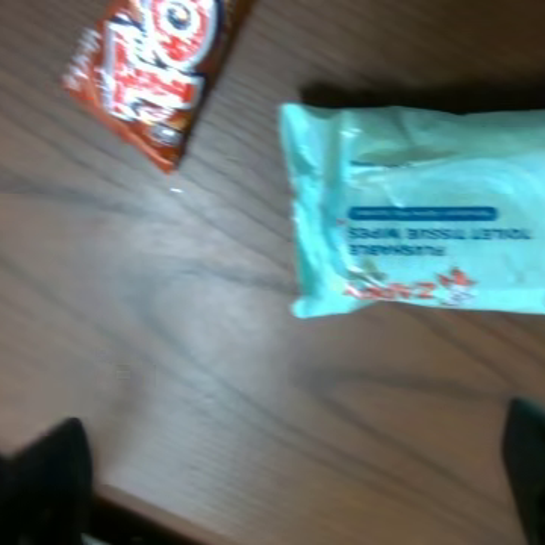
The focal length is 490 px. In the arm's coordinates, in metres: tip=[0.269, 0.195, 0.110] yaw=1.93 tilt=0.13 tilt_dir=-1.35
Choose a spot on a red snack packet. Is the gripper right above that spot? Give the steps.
Red snack packet: at (147, 59)
Spot straight below the gripper: (316, 262)
Gap right in the picture: about -0.060 m
Gap up in the picture: about 0.068 m
Picture right, in the arm's axes = (cos(yaw), sin(yaw)) = (cos(1.93), sin(1.93)) = (-0.352, 0.936)
Picture up, in the arm's axes = (-sin(yaw), cos(yaw)) = (-0.936, -0.352)
Move = gap right * picture right + gap up * picture up = -0.060 * (-0.352, 0.936) + 0.068 * (-0.936, -0.352) = (-0.043, -0.080) m
Target = tip + move = (0.269, 0.195) + (-0.043, -0.080) = (0.226, 0.115) m
Length of the move = sqrt((-0.043)^2 + (-0.080)^2) = 0.091 m
Lined up (within 0.02 m)? 0.091 >= 0.02, so no
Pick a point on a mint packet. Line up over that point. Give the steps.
Mint packet: at (477, 211)
Spot straight below the gripper: (316, 262)
Gap right in the picture: about 0.052 m
Gap up in the picture: about 0.023 m
Picture right, in the arm's axes = (cos(yaw), sin(yaw)) = (cos(1.93), sin(1.93)) = (-0.352, 0.936)
Picture up, in the arm's axes = (-sin(yaw), cos(yaw)) = (-0.936, -0.352)
Move = gap right * picture right + gap up * picture up = 0.052 * (-0.352, 0.936) + 0.023 * (-0.936, -0.352) = (-0.040, 0.041) m
Target = tip + move = (0.269, 0.195) + (-0.040, 0.041) = (0.229, 0.236) m
Length of the move = sqrt((-0.040)^2 + 0.041^2) = 0.057 m
Lined up before the move (within 0.02 m)? 0.057 >= 0.02, so no
